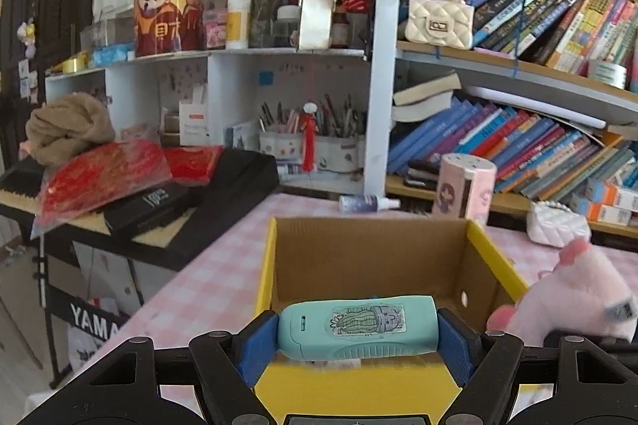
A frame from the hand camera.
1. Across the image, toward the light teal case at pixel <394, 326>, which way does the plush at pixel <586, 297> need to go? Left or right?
left
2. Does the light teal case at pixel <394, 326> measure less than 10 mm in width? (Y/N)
N
